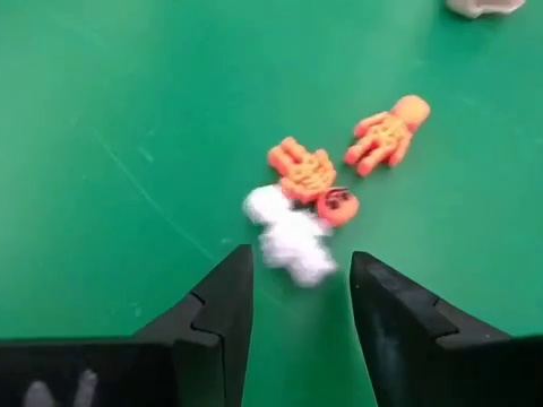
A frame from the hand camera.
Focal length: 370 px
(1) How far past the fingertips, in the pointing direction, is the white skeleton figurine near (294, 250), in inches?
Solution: Around 0.4in
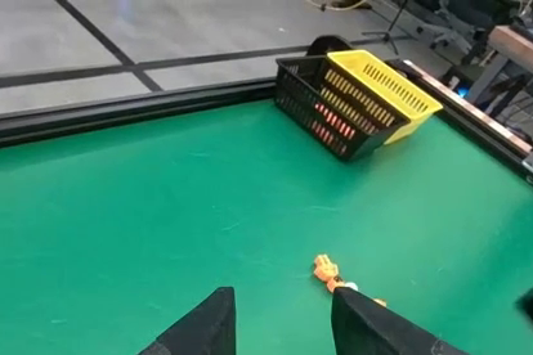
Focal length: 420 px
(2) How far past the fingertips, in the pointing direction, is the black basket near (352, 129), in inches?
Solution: Around 15.2in
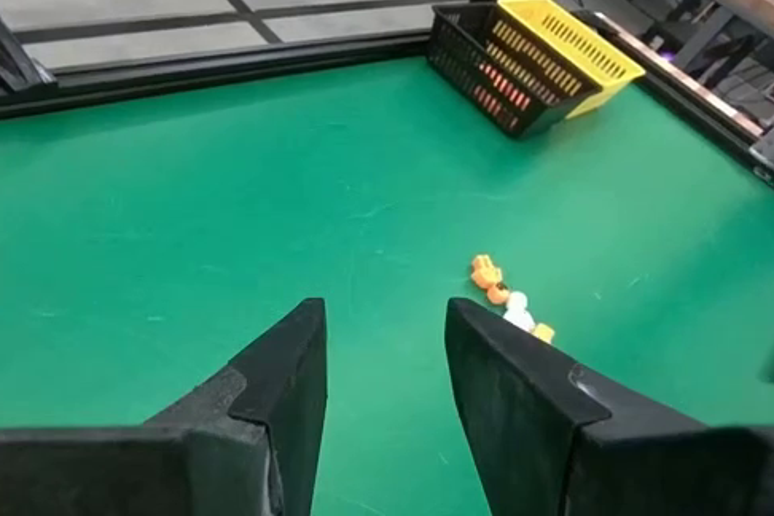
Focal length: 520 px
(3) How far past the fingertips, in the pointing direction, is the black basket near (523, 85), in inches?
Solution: Around 14.7in
